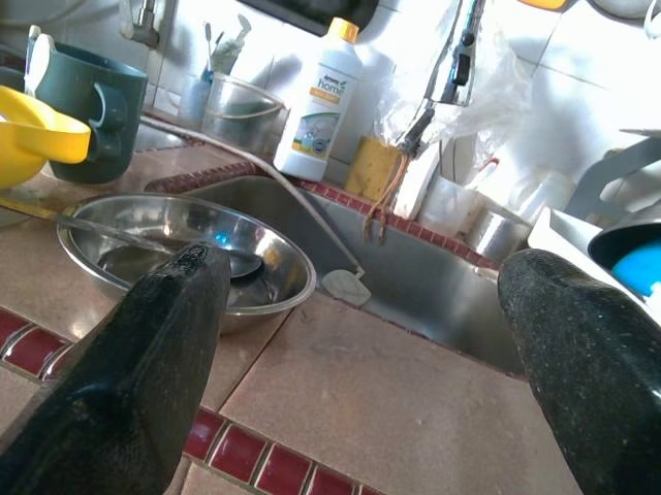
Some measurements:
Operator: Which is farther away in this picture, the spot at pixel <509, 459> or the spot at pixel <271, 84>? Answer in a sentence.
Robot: Measured from the camera, the farther of the spot at pixel <509, 459> and the spot at pixel <271, 84> is the spot at pixel <271, 84>.
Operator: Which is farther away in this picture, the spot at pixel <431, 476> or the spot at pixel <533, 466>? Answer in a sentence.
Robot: Measured from the camera, the farther of the spot at pixel <431, 476> and the spot at pixel <533, 466> is the spot at pixel <533, 466>.
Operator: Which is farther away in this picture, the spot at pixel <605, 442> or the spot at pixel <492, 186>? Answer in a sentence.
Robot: Measured from the camera, the farther of the spot at pixel <605, 442> and the spot at pixel <492, 186> is the spot at pixel <492, 186>.
